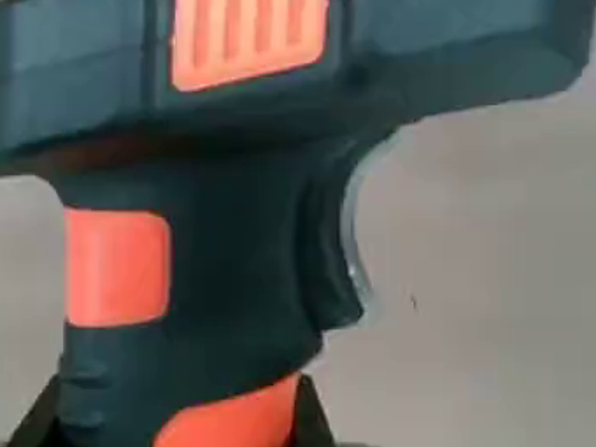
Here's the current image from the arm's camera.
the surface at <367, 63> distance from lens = 0.10m
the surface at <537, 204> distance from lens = 0.40m
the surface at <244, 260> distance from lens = 0.13m
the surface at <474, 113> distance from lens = 0.40m
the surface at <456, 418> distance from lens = 0.43m
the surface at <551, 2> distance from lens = 0.09m
